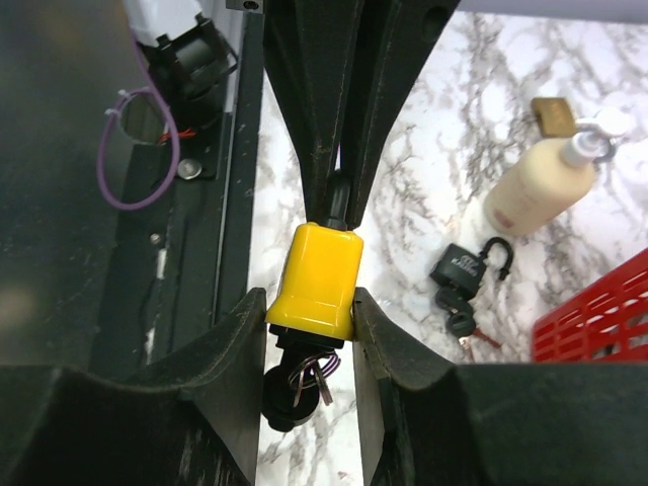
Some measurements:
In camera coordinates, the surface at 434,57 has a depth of 626 millimetres.
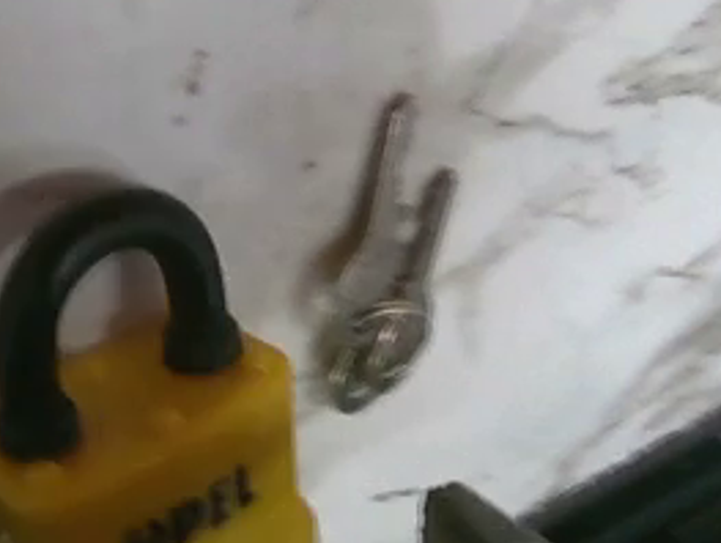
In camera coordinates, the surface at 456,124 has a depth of 171 millimetres.
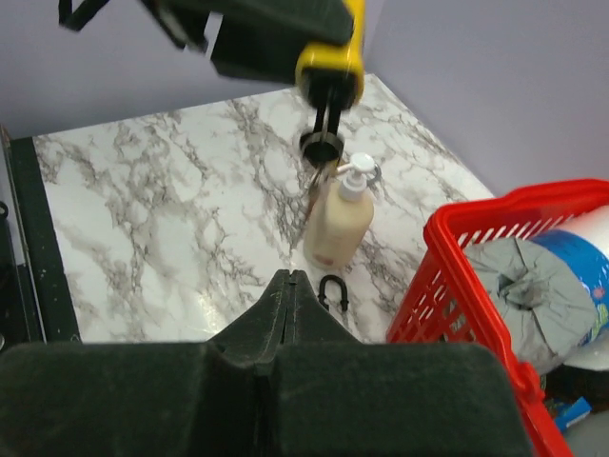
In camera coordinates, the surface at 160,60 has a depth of 642 millimetres.
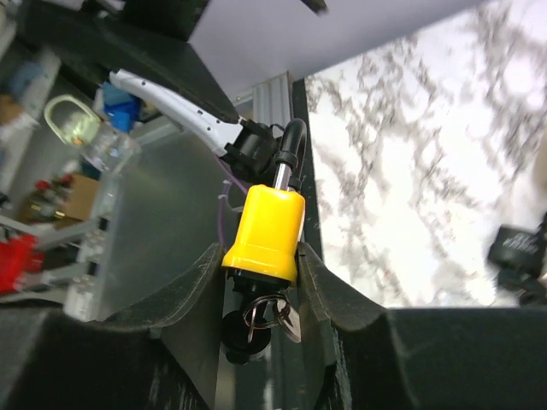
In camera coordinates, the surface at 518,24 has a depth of 559 millimetres.
